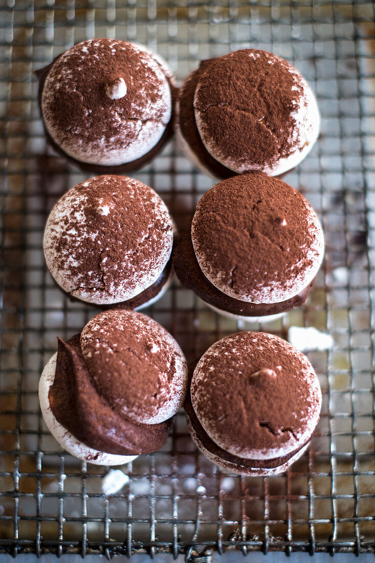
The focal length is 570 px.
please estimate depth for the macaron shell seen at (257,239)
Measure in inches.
The macaron shell seen at (257,239) has a depth from the camera of 7 in.
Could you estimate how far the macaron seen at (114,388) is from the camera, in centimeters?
The z-distance from the camera to the macaron seen at (114,388) is 17 cm.
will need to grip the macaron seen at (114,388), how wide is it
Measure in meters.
The true width of the macaron seen at (114,388) is 0.05 m.
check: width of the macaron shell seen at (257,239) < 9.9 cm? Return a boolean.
True
